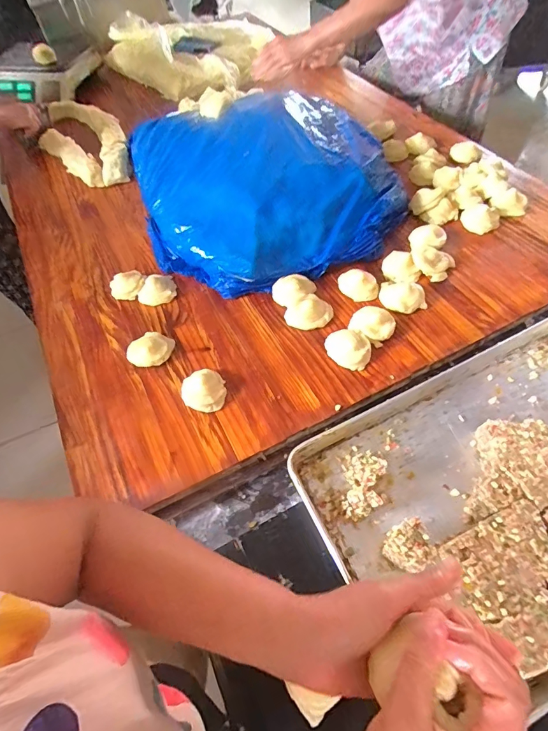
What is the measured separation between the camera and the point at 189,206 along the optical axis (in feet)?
2.96

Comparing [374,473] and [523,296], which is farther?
[523,296]

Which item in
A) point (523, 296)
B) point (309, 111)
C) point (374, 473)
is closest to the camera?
point (374, 473)

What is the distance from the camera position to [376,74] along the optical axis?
1.57 m

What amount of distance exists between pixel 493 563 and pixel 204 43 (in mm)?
1755

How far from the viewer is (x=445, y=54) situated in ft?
4.35

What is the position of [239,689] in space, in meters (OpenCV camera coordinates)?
(-0.068, 0.634, 0.786)

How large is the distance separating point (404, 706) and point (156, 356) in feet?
2.09

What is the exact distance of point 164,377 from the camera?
758 millimetres

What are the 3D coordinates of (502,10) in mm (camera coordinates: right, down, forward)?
(674, -1048, 1194)

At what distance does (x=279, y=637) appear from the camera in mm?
277

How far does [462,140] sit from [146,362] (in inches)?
41.00

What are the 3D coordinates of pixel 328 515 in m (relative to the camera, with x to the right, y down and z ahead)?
(0.082, 0.227, 0.609)

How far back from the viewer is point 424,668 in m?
0.24

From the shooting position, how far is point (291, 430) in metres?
0.67

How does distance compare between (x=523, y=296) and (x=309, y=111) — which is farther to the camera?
(x=309, y=111)

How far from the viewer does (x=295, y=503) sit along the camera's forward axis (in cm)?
65.0

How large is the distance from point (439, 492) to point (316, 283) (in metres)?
0.46

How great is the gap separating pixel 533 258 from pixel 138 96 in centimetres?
155.7

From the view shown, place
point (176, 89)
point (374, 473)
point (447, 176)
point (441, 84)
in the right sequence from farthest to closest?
point (176, 89) > point (441, 84) > point (447, 176) > point (374, 473)

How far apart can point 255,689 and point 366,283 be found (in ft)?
2.72

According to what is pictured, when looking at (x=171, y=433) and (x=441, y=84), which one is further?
(x=441, y=84)

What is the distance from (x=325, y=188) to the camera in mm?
875
